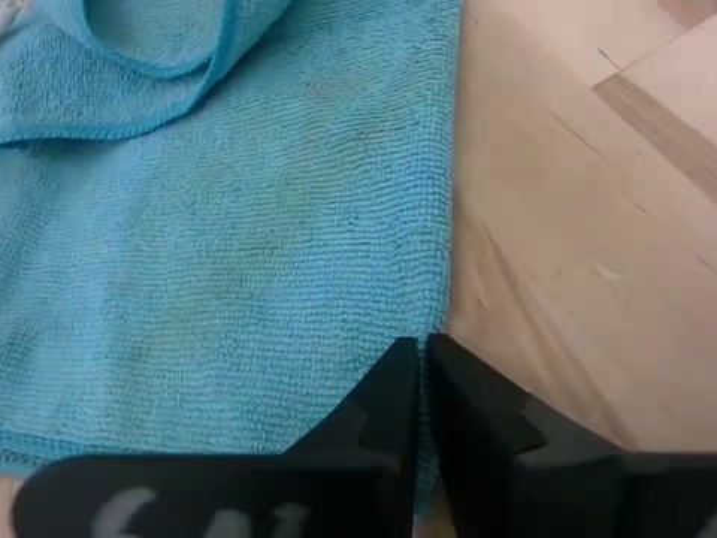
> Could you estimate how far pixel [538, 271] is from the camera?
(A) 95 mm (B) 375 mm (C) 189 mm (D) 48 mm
A
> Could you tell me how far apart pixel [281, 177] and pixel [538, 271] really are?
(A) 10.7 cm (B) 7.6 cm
B
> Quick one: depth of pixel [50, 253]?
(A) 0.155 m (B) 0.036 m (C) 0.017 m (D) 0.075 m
A
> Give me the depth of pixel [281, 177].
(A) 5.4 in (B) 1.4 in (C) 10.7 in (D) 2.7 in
A
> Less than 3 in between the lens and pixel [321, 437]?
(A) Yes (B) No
A
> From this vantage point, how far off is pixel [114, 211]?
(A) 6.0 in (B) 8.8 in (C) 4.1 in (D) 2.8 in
A
